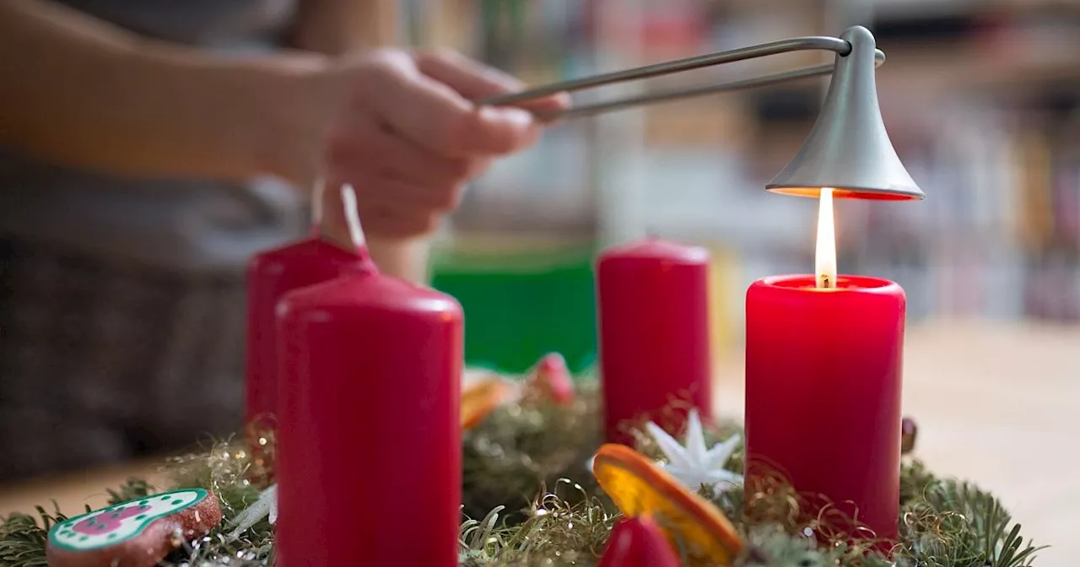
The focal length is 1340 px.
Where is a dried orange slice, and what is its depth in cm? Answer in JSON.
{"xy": [666, 504], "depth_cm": 38.3}
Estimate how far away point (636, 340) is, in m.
0.56
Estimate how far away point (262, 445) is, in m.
0.49
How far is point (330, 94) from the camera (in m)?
0.57
